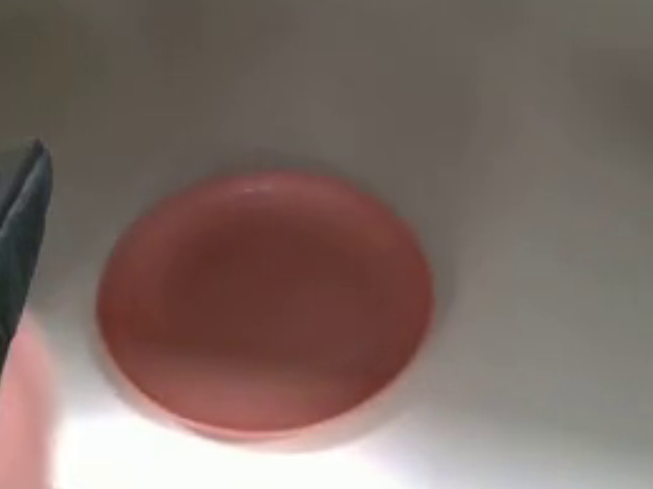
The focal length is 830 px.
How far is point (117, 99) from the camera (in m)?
0.509
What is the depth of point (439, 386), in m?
0.373
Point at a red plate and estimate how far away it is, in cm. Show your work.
Position in the image: (263, 301)
Edge pixels: (97, 307), (434, 307)
Size in the image = 434 - 97 = 337 px
True size ≈ 16.0 cm
Depth = focal length * true size / size in the image = 830 * 16.0 / 337 = 39.4 cm
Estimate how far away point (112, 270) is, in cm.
40.6
